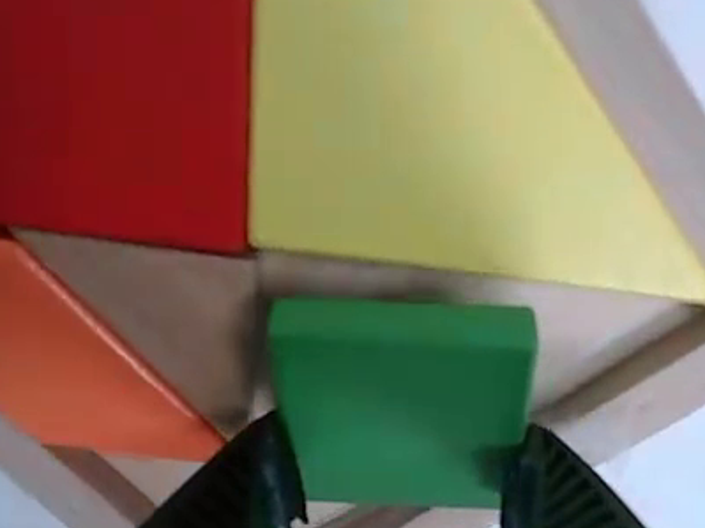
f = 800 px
If the two vertical halves of the frame changed places, would the red triangle at column 75, row 90 be found to the right of the centre line?
A) yes
B) no
A
Suppose someone mistakenly exchanged the positions of the yellow triangle at column 426, row 108 and the red triangle at column 75, row 90. Would the yellow triangle at column 426, row 108 end up on the left or right of the red triangle at column 75, row 90 from this camera's view?
A) right
B) left
B
